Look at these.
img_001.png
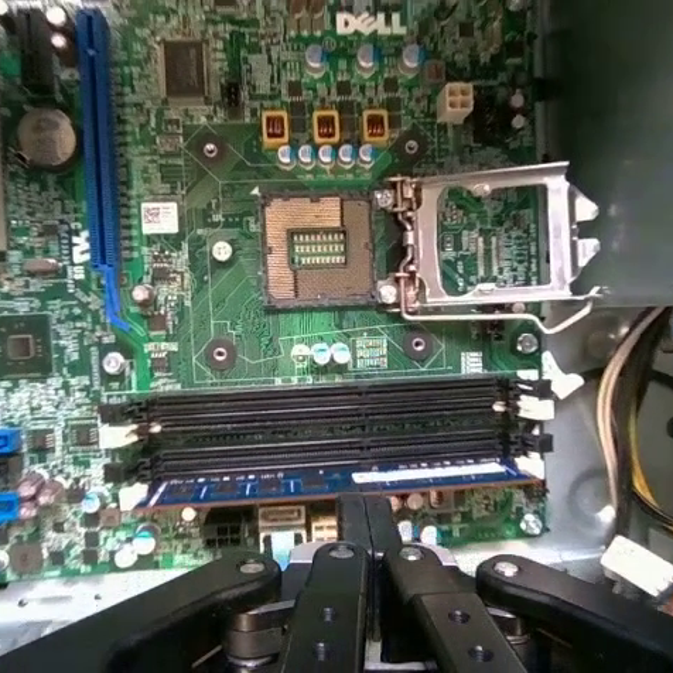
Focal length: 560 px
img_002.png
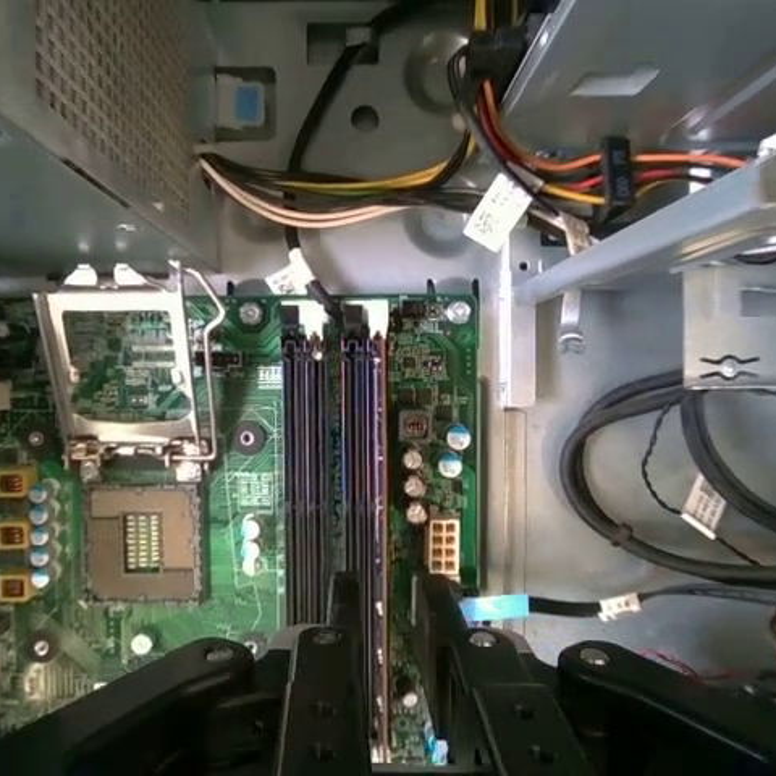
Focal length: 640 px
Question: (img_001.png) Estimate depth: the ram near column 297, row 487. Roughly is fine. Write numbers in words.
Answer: eight inches

